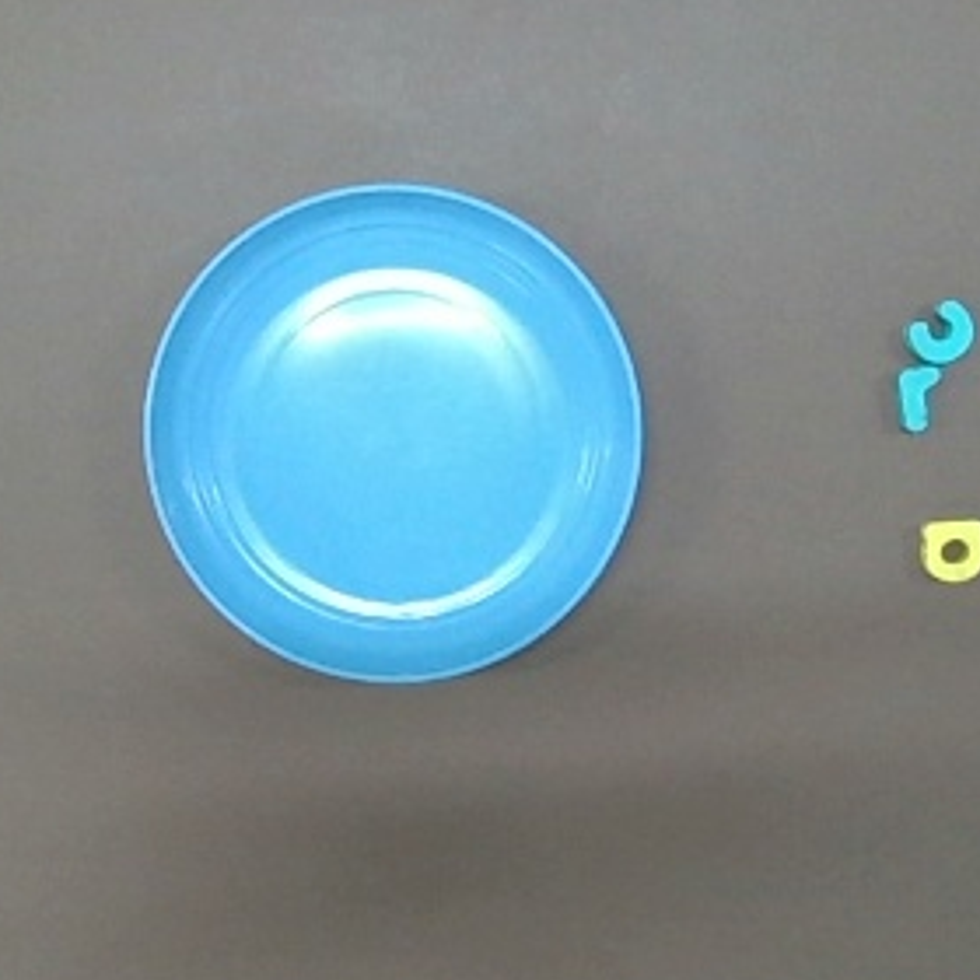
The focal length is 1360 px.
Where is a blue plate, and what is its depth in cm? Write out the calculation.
Position in the image: (390, 390)
Edges: (145, 434), (638, 434)
Size in pixels = 638 − 145 = 493 px
Physical size ≈ 19.7 cm
Depth = focal length × physical size / size in pixels = 1360 × 19.7 / 493 = 54.3 cm
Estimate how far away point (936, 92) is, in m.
0.528
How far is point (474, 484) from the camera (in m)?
0.556
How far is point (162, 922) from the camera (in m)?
0.598
